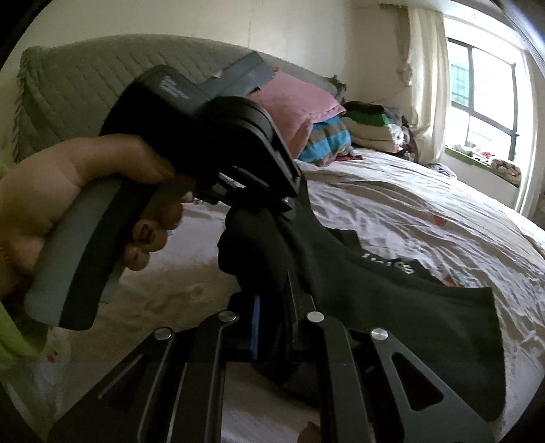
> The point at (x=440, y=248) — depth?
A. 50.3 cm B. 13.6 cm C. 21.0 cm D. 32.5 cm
D.
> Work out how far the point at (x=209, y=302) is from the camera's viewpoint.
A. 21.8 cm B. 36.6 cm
A.
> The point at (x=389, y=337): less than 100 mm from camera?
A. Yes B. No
A.
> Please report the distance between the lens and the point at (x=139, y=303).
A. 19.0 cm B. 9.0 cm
A.
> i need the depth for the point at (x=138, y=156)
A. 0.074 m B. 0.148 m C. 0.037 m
A.
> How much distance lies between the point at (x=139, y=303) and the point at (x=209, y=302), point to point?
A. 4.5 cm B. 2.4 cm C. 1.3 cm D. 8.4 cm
D.
